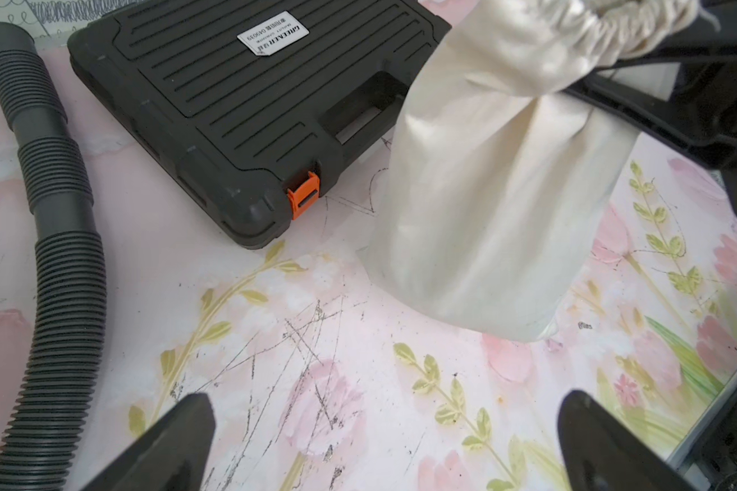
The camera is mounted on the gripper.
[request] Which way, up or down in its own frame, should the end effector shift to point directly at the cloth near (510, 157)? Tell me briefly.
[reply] You'd move up.
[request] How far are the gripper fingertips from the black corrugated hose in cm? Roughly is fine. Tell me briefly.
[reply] The gap is 31cm.
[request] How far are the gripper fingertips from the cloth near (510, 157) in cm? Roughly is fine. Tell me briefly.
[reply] The gap is 12cm.
